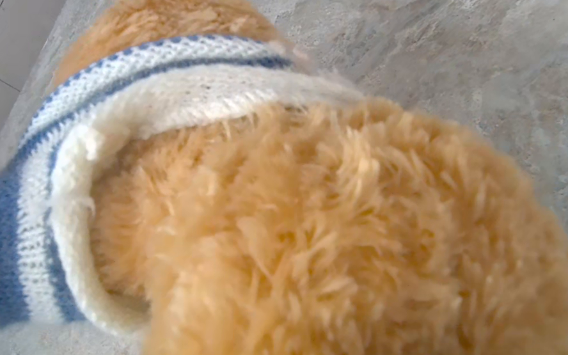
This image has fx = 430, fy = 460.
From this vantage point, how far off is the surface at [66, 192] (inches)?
around 4.1 inches
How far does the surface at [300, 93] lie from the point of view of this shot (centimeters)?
around 10.6 centimeters
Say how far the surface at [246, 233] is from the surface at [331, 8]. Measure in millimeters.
around 379 millimeters
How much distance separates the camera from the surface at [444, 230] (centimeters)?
around 8.0 centimeters
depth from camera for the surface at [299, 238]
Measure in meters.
around 0.075 meters
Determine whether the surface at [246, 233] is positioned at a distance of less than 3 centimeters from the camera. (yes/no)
no
